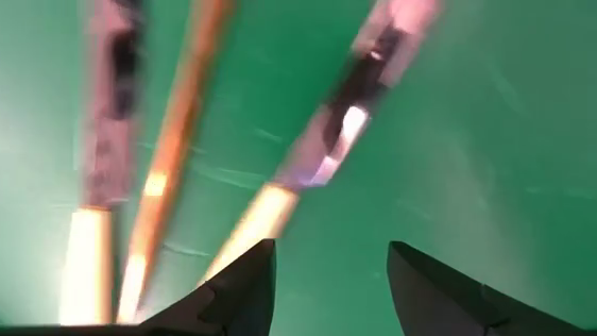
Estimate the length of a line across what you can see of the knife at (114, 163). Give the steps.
Real size ≈ 2.1 cm
Endpoints: (82, 160), (134, 165)
Apparent size = sqrt((134 - 82)^2 + (165 - 160)^2) = 52 px
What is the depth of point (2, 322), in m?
0.193
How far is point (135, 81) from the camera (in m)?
0.123
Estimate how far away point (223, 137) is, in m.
0.131
